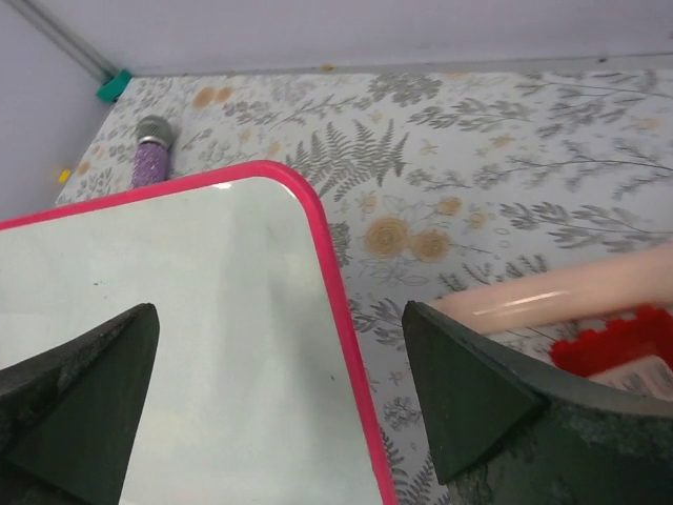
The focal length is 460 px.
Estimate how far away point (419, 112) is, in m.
0.438
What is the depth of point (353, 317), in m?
0.383
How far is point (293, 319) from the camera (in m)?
0.199
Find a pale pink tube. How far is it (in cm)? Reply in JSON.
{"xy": [568, 296], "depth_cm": 27.8}
